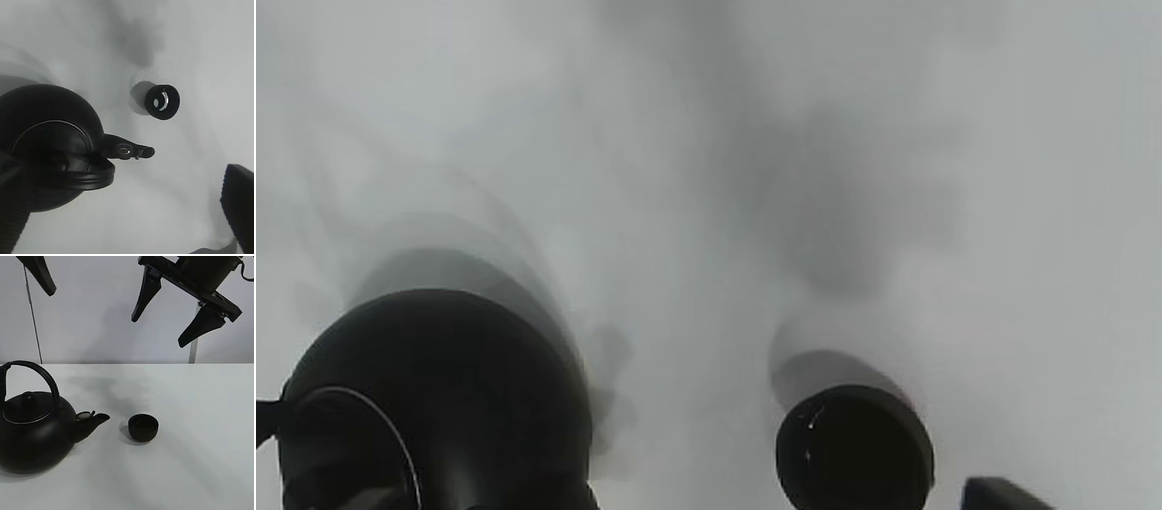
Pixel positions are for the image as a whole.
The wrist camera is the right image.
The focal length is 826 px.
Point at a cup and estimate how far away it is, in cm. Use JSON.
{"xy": [856, 463], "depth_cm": 31.2}
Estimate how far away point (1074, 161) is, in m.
0.274
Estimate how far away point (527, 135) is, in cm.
36.6
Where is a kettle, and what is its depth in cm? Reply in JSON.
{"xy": [442, 437], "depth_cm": 29.2}
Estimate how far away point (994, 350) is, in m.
0.291
